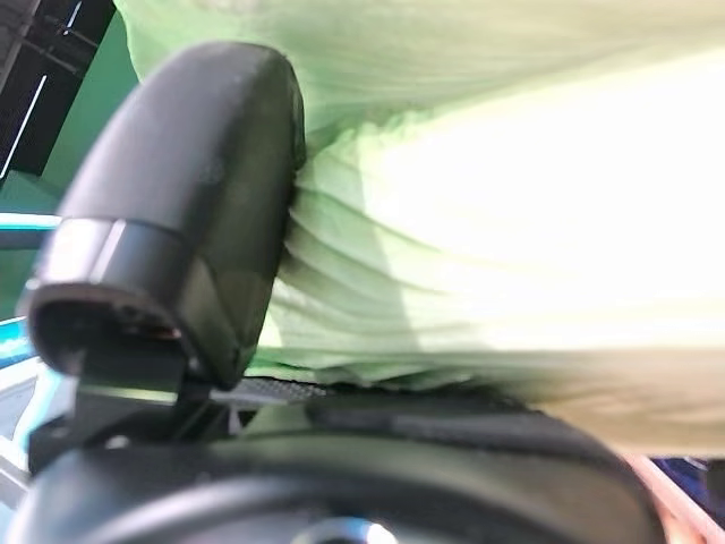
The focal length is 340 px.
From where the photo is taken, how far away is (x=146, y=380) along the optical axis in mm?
53

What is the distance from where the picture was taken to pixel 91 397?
5.1 cm

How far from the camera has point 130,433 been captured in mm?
51

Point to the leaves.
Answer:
(510, 205)

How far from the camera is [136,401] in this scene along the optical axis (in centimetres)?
5.1
